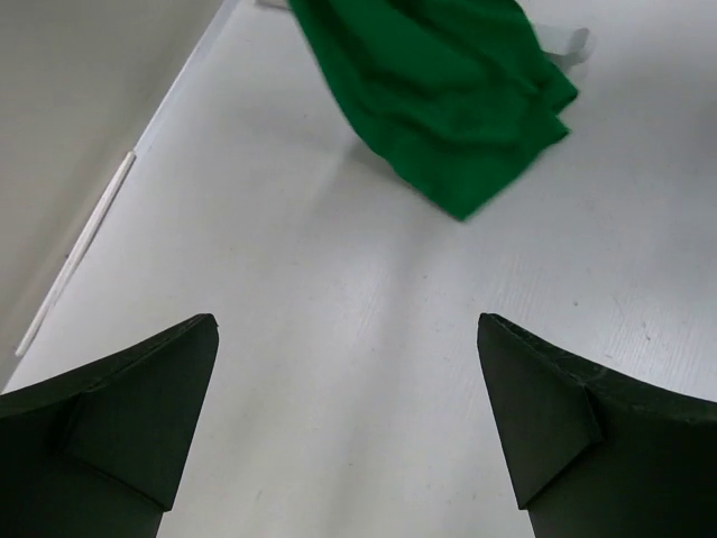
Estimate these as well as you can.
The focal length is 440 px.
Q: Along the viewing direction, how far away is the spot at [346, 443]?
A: About 369mm.
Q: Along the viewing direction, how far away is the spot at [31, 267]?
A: About 445mm.
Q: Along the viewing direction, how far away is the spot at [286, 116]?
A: About 467mm.
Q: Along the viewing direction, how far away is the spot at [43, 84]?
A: About 390mm.
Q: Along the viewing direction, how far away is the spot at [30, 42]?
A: About 368mm.
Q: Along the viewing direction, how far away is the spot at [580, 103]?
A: About 433mm.
